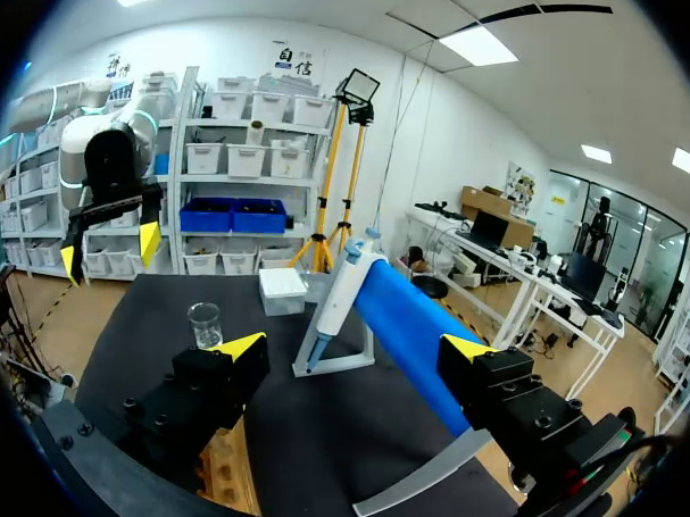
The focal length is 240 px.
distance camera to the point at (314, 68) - 70.3 inches
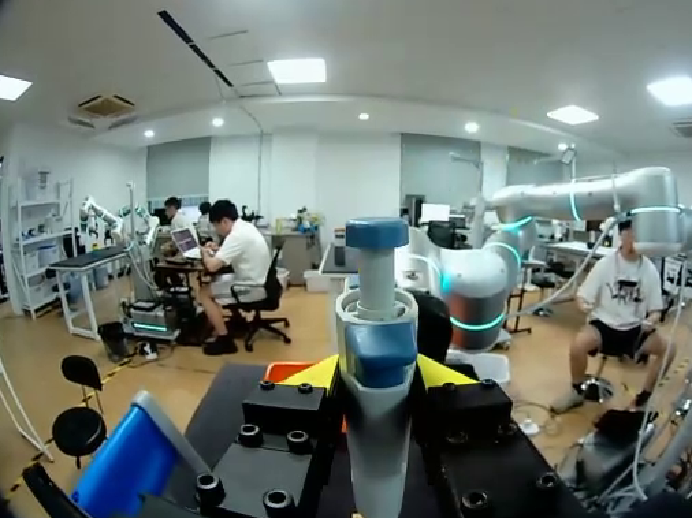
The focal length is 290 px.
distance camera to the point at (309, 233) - 156.0 inches
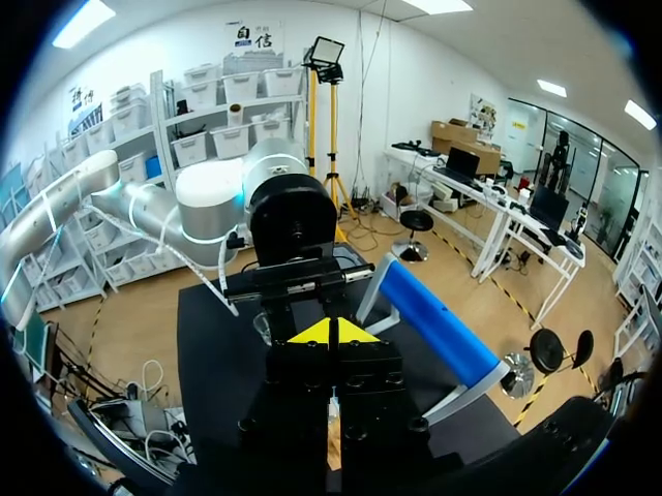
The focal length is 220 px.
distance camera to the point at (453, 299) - 61.5 inches
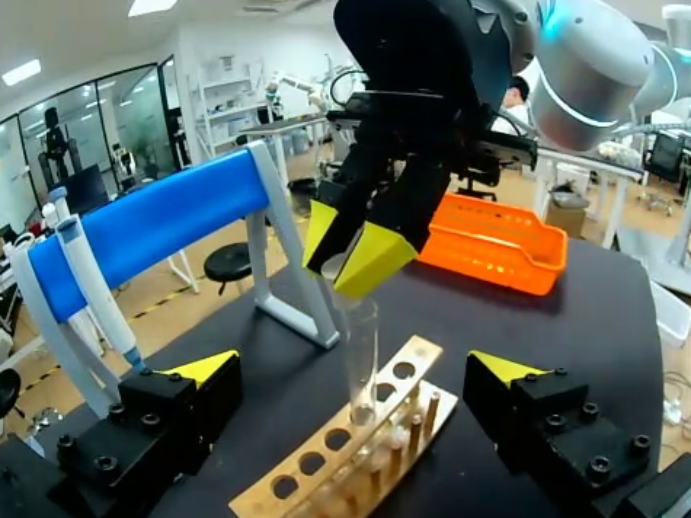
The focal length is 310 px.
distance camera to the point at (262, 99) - 176.1 inches
